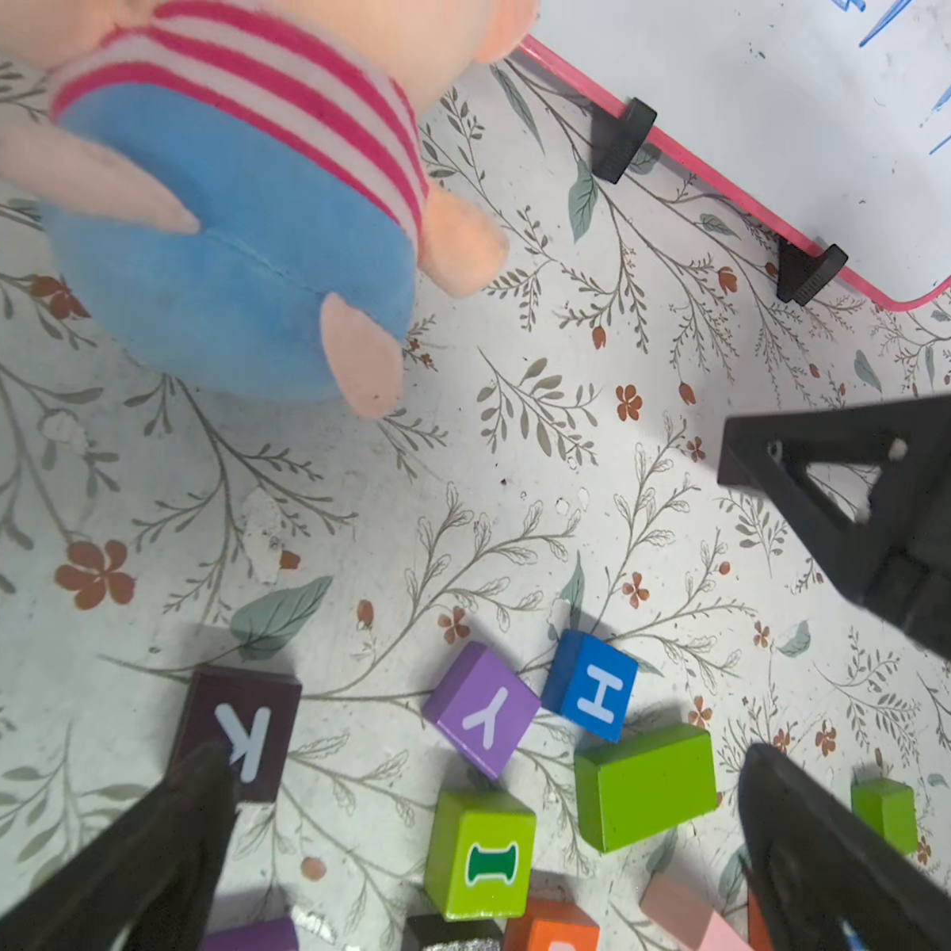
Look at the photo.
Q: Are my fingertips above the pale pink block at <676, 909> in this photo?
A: Yes.
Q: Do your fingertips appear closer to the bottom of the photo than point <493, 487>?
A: Yes.
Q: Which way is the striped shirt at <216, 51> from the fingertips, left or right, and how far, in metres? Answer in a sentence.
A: Laterally, the striped shirt at <216, 51> lies away from the gripper tips by 0.059 metres to the left.
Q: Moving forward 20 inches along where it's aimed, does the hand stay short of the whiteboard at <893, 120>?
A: no
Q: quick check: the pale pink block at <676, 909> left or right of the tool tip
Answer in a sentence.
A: Relative to the gripper, the pale pink block at <676, 909> is on the right.
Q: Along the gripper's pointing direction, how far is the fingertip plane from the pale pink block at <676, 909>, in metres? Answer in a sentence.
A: Projected onto the approach axis, the distance from the fingertips to the pale pink block at <676, 909> comes to 0.046 metres.
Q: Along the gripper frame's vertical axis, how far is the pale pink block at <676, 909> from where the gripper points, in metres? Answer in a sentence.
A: For the arm to point straight at the pale pink block at <676, 909>, its up/down shift in the tool frame is 0.138 metres down.
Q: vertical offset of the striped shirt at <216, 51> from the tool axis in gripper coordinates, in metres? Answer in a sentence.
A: The TCP, moving up or down in the gripper frame to center on the striped shirt at <216, 51>, needs to go 0.111 metres up.
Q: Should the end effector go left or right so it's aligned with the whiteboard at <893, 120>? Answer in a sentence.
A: To line up with the whiteboard at <893, 120>, the gripper must shift right.
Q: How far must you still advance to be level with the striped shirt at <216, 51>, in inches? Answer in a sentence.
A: Along the gripper's pointing direction, the striped shirt at <216, 51> lies ahead of the fingertips by 2.9 inches.
